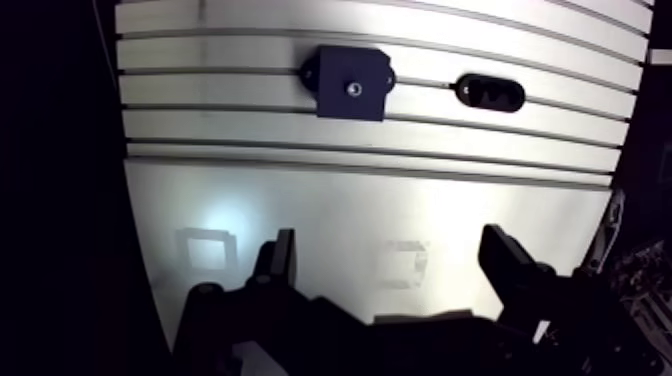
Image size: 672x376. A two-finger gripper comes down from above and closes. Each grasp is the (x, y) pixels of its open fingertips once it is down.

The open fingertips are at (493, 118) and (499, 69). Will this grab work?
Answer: Yes

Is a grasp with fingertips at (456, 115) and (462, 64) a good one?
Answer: No

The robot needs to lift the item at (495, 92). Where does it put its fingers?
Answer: [[489, 115], [494, 71]]

